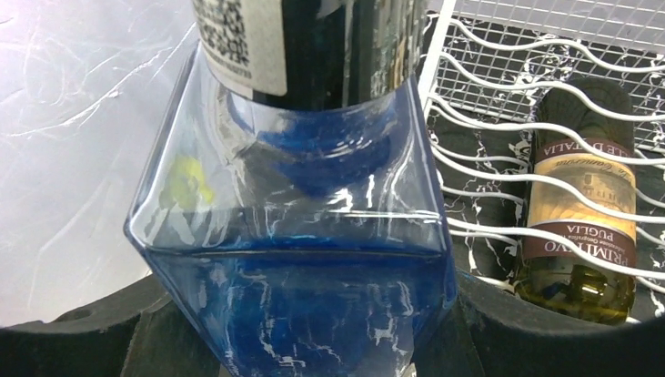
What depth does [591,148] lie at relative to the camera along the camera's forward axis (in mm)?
272

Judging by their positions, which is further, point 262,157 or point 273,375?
point 273,375

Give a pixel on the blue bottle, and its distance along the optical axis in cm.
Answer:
[309,248], 6.4 cm

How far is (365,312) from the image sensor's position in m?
0.076

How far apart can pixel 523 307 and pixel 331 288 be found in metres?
0.042

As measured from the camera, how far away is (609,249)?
0.257m

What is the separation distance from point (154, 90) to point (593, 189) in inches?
13.71

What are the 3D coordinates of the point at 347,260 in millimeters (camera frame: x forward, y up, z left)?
(65, -12, -2)

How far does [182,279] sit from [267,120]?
0.031 m

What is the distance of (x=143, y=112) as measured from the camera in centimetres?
32.6

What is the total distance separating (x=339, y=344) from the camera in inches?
3.31

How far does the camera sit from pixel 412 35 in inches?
2.50

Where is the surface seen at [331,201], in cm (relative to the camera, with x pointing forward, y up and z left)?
(6.7, -0.2, 0.0)

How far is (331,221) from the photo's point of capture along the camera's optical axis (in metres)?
0.065

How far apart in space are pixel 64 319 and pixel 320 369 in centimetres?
5.5

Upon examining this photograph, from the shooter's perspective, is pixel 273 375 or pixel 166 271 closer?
pixel 166 271

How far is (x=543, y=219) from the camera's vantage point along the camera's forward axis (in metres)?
0.286
